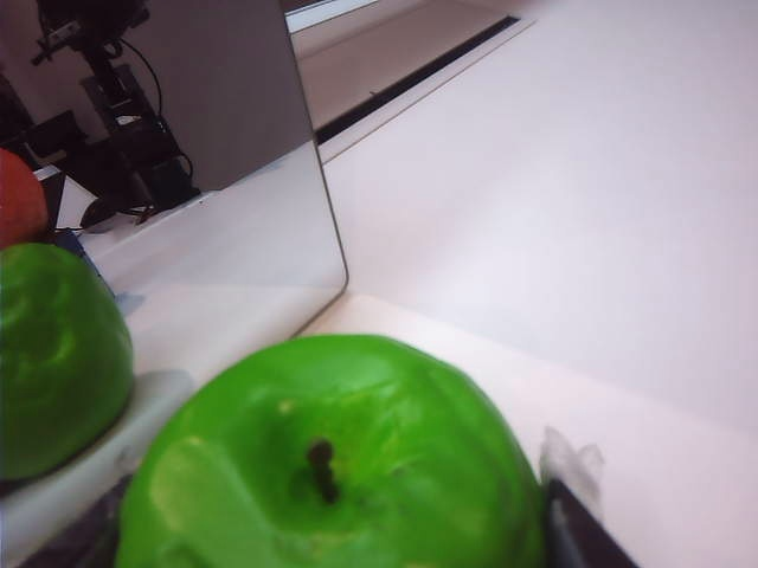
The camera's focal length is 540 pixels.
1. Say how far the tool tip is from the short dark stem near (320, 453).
I'd put it at 1.0 cm.
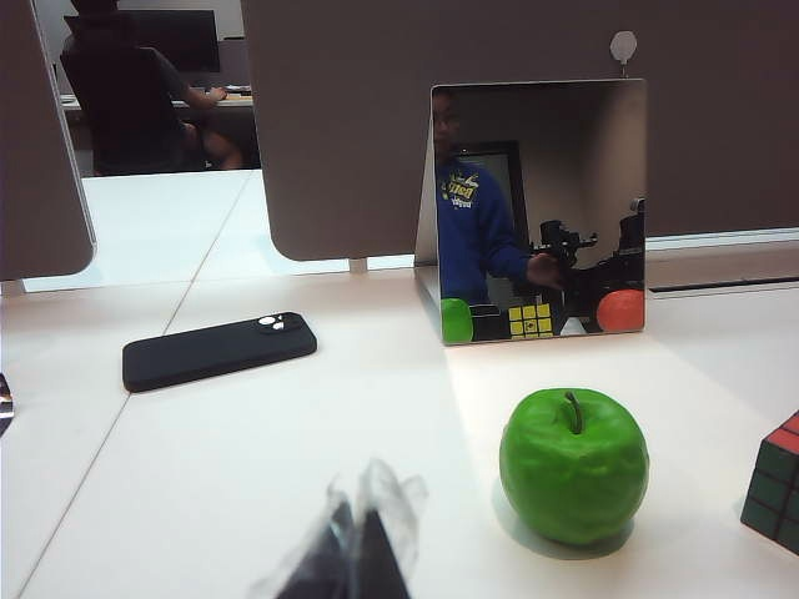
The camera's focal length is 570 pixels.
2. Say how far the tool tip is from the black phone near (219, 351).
I'd put it at 44.1 cm.
